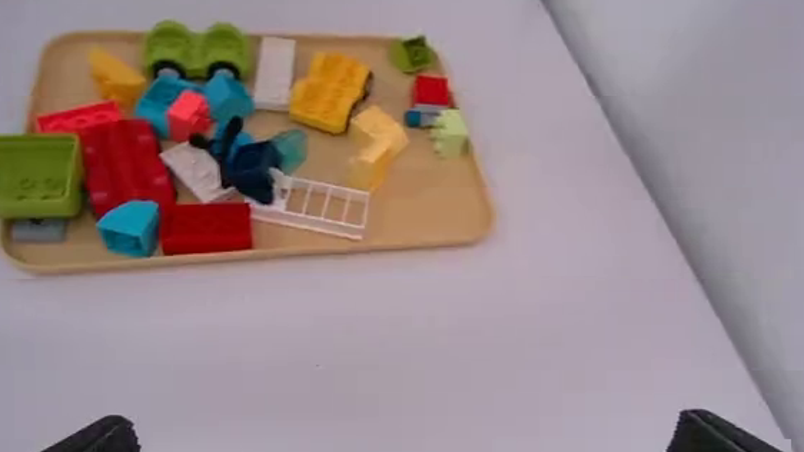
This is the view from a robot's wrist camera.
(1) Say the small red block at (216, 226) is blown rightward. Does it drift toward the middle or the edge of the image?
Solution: the middle
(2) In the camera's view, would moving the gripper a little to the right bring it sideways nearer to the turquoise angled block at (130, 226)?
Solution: no
